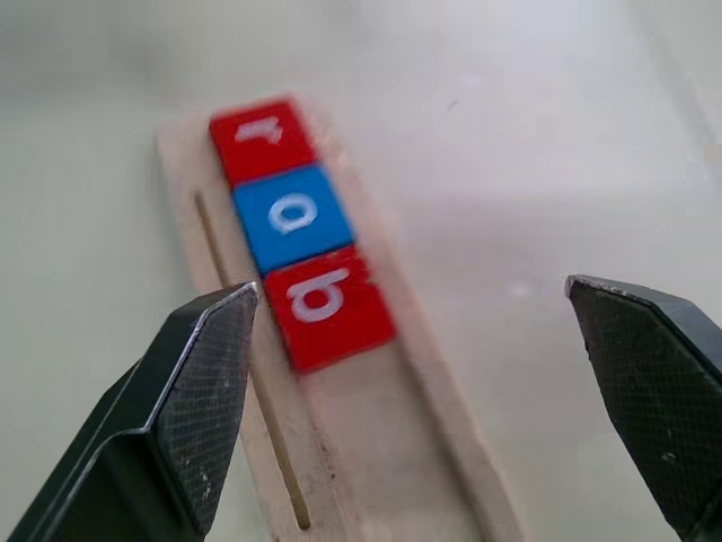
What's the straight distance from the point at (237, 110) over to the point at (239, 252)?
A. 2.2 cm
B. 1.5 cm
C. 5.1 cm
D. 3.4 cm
C
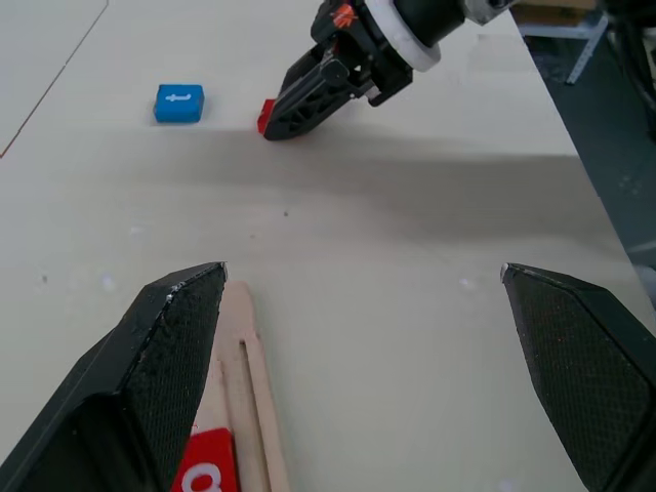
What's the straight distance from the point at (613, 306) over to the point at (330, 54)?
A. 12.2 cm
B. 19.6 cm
B
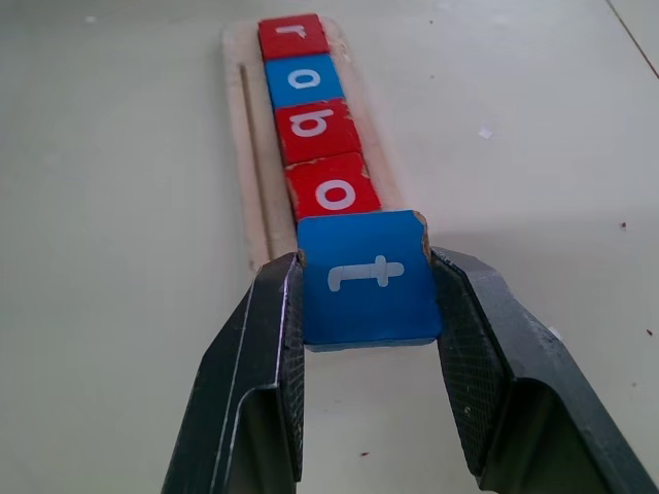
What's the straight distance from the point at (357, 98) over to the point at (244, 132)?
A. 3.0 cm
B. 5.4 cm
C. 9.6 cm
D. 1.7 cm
B
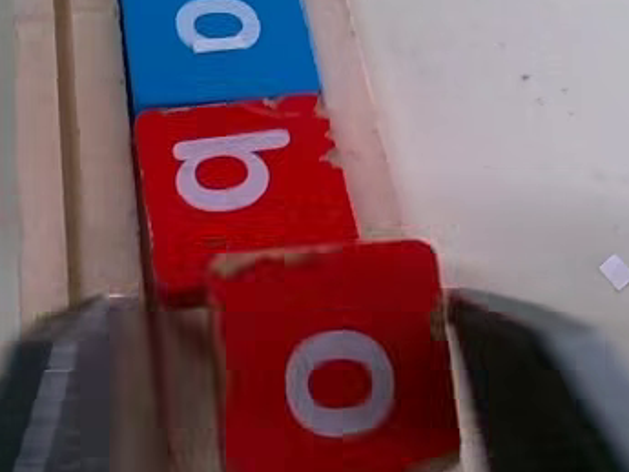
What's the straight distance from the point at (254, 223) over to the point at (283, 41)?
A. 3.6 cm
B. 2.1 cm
A
